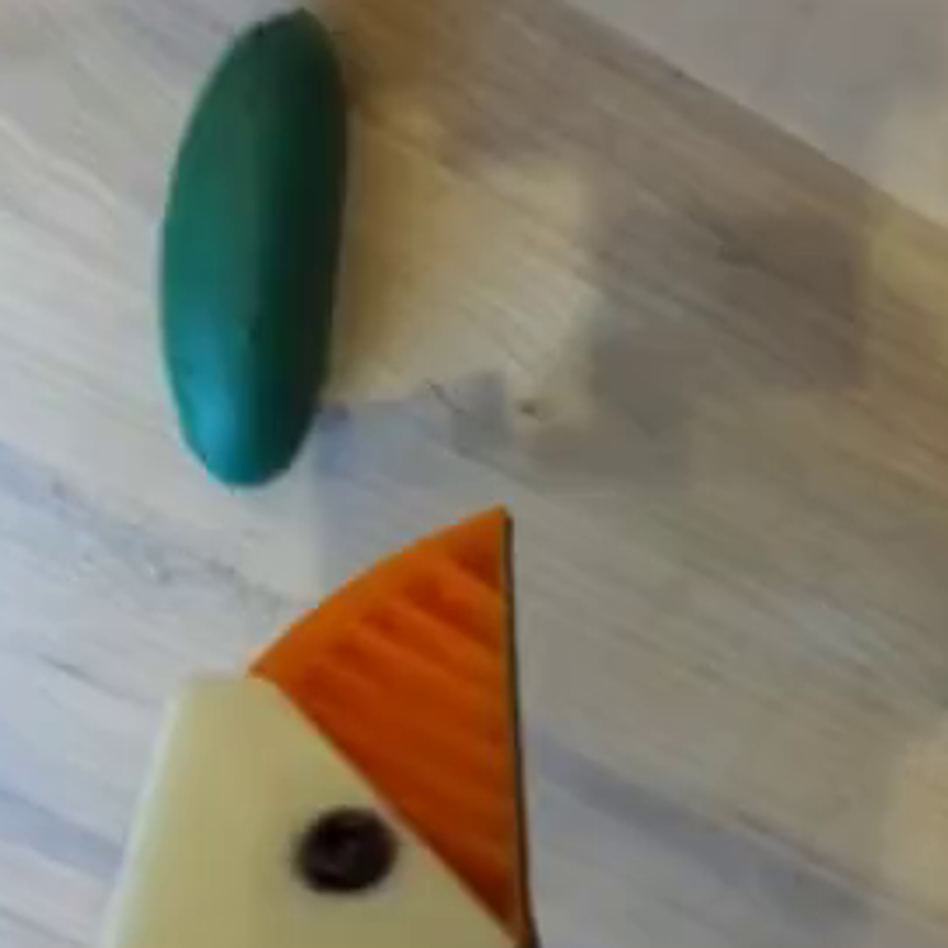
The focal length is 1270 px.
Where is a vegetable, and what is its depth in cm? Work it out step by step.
Pixel: (250, 246)
Edges: (244, 485), (261, 23)
Size in pixels = √((261 - 244)² + (485 - 23)²) = 462 px
True size ≈ 9.2 cm
Depth = focal length × true size / size in pixels = 1270 × 9.2 / 462 = 25.3 cm
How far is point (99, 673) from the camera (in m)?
0.303
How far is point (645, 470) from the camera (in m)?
0.292
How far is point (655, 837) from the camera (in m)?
0.308
